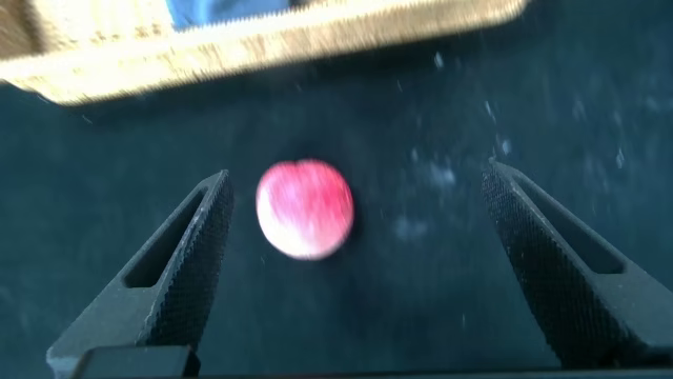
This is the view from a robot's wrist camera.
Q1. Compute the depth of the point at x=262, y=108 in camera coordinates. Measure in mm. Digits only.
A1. 271

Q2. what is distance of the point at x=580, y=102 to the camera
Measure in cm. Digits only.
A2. 28.5

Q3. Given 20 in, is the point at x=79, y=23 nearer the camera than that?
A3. yep

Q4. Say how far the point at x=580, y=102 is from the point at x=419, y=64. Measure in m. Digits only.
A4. 0.143

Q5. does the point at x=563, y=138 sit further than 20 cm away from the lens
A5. yep

